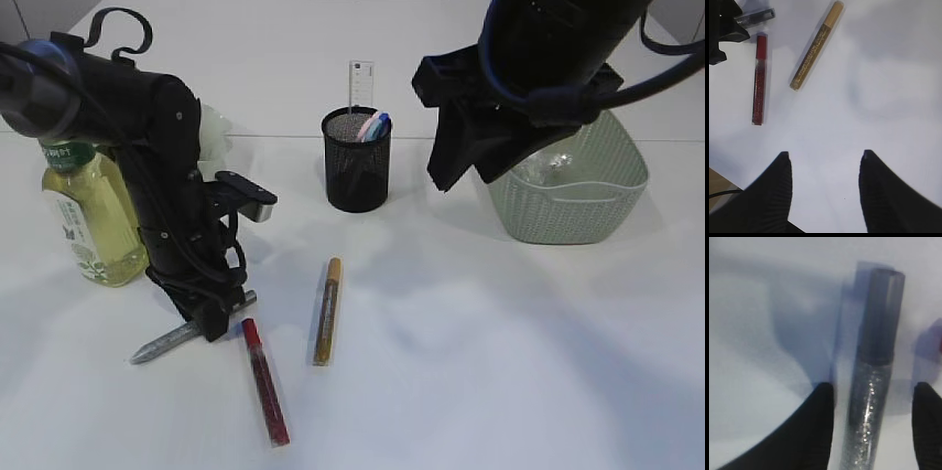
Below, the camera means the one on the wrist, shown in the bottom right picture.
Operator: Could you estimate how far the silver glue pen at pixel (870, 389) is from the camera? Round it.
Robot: 11 cm
